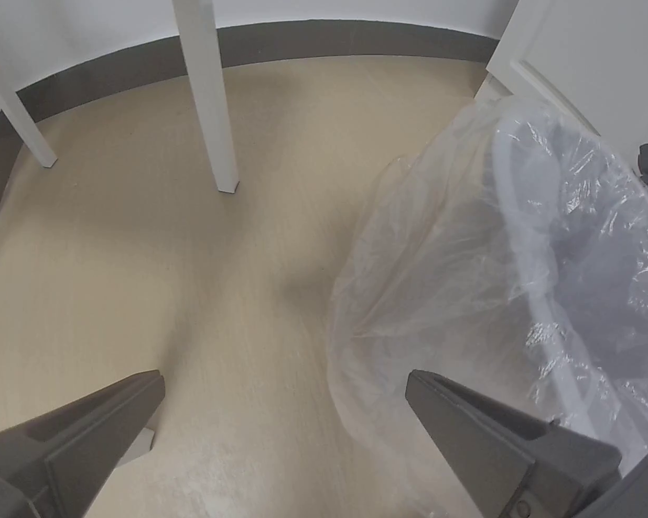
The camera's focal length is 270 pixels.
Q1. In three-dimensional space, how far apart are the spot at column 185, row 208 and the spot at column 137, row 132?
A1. The Euclidean distance from the spot at column 185, row 208 to the spot at column 137, row 132 measures 21.7 cm.

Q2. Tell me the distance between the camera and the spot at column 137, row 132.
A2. Seen from the camera, the spot at column 137, row 132 lies at a depth of 38.4 cm.

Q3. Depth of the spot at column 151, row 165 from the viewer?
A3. The image puts the spot at column 151, row 165 at a depth of 35.9 cm.

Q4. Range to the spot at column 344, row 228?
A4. Looking through the camera, the spot at column 344, row 228 is about 36.4 cm away.

